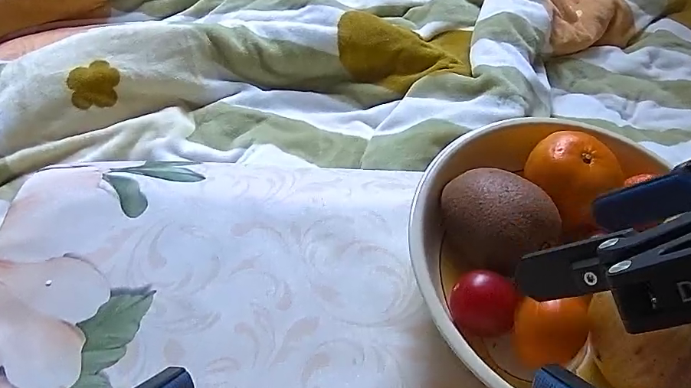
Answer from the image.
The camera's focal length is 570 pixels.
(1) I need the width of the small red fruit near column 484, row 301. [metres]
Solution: 0.031
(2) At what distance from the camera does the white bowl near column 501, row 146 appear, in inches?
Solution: 12.4
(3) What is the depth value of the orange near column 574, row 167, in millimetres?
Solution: 280
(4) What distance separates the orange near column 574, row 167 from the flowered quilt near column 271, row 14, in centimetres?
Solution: 52.0
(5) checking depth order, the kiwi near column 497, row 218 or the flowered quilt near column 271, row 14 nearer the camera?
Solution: kiwi
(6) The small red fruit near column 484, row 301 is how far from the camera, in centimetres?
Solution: 24.9
